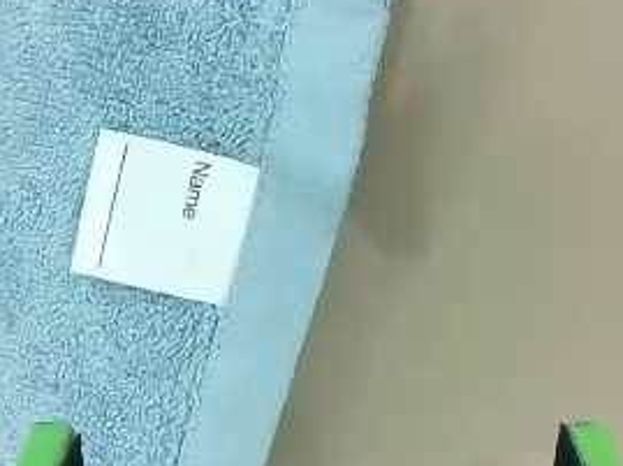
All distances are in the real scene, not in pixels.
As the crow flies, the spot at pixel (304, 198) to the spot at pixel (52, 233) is 56 millimetres.
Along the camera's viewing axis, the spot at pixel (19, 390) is 187 millimetres out.
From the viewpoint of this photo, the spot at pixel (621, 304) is 189 millimetres away.
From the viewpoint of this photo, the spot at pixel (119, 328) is 184 millimetres away.
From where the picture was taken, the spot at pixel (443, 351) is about 190 millimetres away.
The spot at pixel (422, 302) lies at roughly 186 millimetres from the camera.
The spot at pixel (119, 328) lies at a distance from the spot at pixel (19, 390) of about 30 millimetres.
